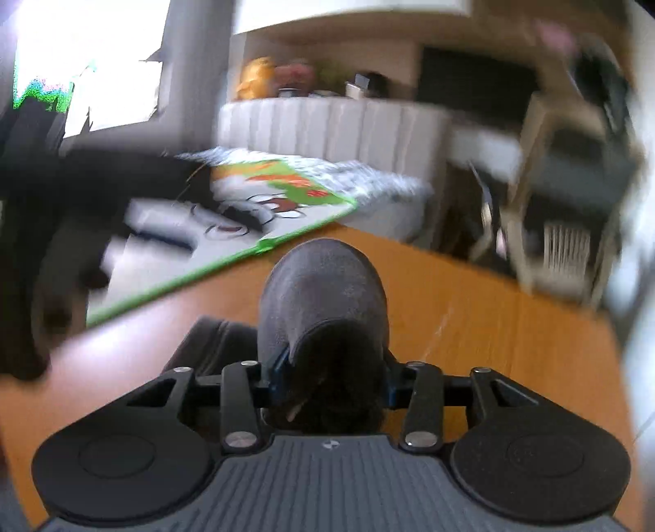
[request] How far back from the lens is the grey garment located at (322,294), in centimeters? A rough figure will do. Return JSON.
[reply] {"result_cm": 12}
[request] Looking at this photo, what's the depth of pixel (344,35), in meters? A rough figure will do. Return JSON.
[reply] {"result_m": 1.47}
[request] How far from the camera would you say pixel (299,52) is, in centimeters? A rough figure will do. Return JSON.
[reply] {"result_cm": 178}
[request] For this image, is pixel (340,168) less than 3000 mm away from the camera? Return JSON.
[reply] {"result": true}
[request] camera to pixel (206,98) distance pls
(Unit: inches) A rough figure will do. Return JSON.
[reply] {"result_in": 84}
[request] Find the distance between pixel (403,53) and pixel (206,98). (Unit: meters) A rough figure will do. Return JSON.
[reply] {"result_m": 1.68}
